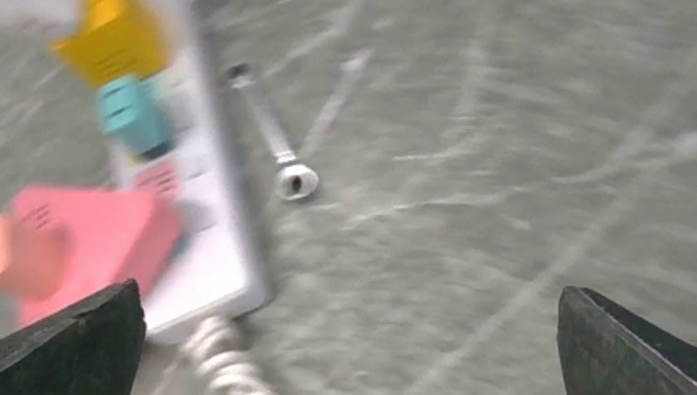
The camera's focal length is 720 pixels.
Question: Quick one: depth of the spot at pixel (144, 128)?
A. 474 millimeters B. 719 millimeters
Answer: A

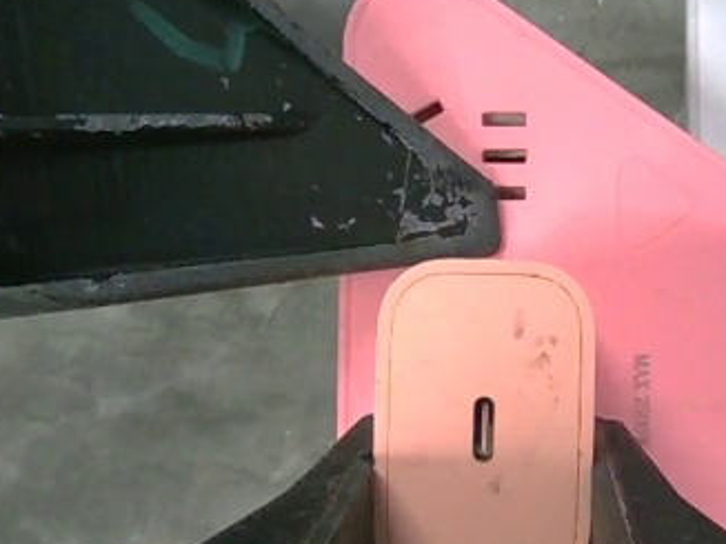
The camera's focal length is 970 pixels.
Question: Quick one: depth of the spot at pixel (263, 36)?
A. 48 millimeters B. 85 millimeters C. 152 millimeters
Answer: C

